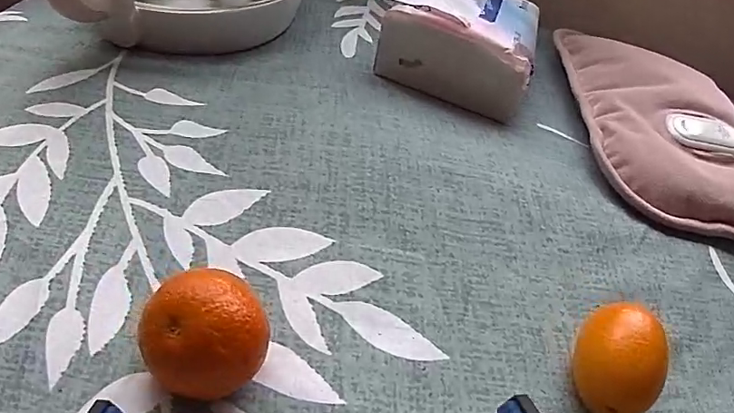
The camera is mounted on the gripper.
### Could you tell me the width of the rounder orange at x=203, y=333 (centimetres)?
Edge to edge, the rounder orange at x=203, y=333 spans 3.9 centimetres.

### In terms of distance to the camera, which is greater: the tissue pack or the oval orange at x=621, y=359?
Comparing the tissue pack with the oval orange at x=621, y=359, the object at greater depth is the tissue pack.

